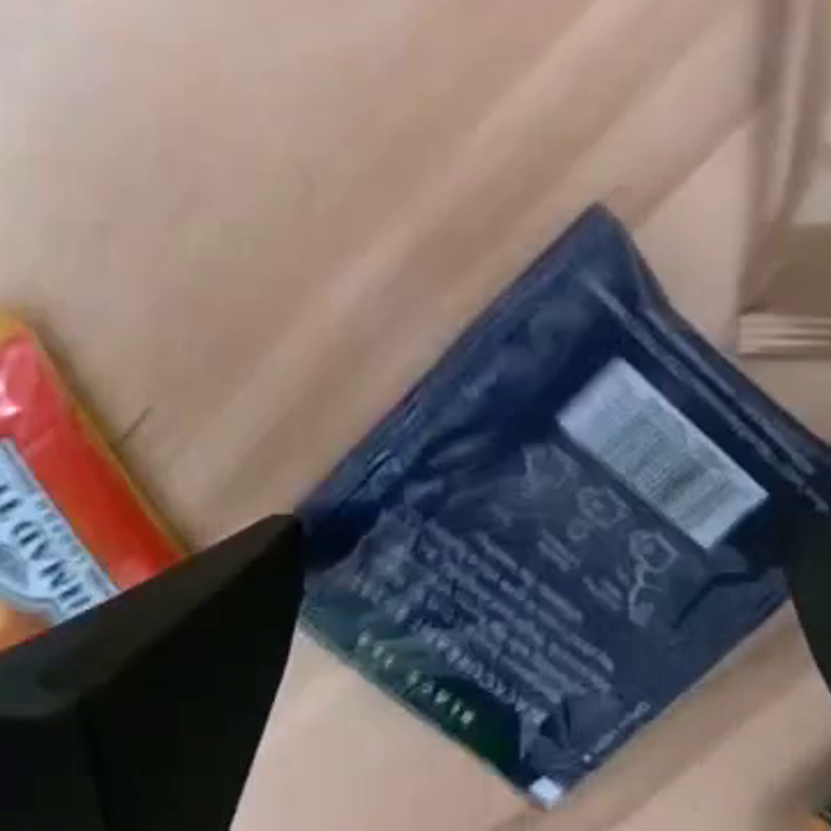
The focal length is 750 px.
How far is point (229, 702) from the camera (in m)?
0.082
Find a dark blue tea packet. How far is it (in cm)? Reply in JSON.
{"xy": [548, 518], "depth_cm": 10.5}
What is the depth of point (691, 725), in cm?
12.0
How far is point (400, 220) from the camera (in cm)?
10.3
